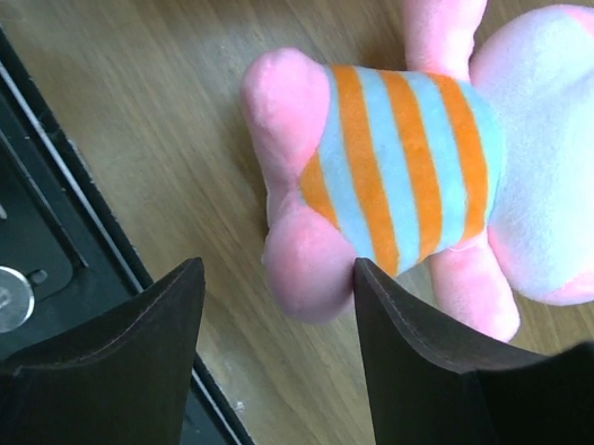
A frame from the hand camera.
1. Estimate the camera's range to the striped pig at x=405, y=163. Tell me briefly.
Looking through the camera, the striped pig at x=405, y=163 is about 15 cm away.
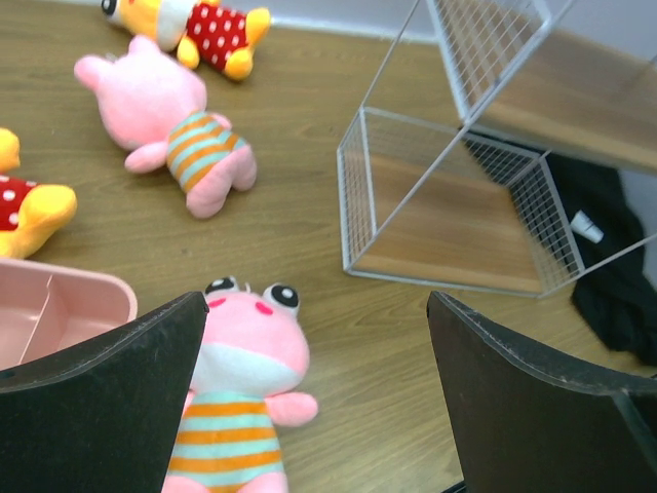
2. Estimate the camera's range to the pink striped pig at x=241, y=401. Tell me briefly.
Looking through the camera, the pink striped pig at x=241, y=401 is about 31 cm away.
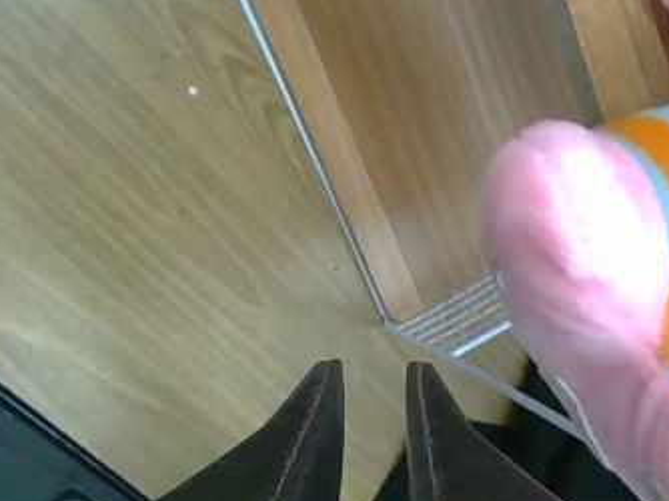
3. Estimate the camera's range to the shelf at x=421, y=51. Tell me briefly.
Looking through the camera, the shelf at x=421, y=51 is about 42 cm away.
